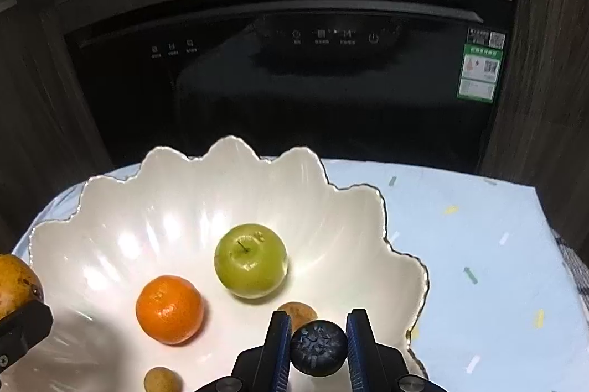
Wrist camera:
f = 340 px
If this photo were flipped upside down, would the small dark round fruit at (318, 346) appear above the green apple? yes
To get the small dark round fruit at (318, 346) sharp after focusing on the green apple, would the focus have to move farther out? no
